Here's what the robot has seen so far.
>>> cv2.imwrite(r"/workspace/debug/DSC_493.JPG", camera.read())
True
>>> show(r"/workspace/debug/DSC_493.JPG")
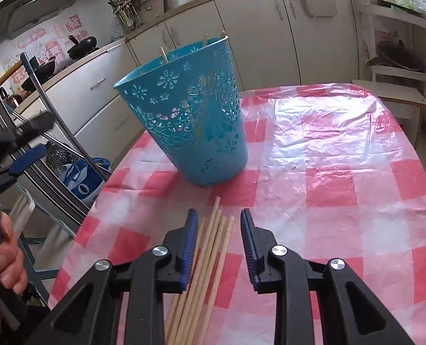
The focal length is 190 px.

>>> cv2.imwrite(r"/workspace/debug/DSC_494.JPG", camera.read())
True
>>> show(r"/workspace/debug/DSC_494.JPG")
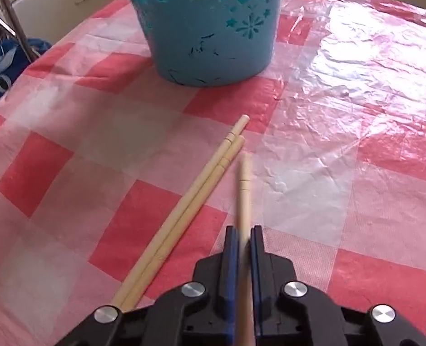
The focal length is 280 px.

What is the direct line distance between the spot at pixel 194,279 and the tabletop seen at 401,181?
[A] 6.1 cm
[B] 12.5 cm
B
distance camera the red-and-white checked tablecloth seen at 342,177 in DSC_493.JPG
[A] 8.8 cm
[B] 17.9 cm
B
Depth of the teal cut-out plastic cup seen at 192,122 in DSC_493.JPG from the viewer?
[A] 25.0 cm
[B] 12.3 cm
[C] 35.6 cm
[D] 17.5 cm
D
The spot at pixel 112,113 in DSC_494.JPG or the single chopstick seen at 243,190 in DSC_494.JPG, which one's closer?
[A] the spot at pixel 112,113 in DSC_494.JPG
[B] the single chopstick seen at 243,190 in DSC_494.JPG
B
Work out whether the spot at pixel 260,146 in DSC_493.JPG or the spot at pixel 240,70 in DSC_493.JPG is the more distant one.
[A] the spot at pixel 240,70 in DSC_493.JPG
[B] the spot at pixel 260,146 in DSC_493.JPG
A
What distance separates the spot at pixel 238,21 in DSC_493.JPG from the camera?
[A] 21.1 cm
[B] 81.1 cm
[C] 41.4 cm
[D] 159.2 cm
B
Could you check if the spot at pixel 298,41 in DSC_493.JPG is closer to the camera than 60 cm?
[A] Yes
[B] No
B
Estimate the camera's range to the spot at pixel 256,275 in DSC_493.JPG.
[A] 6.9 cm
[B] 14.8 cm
A
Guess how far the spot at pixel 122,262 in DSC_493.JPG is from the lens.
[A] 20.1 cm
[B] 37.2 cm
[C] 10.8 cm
A
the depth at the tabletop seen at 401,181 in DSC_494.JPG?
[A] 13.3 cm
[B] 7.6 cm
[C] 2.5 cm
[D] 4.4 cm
A
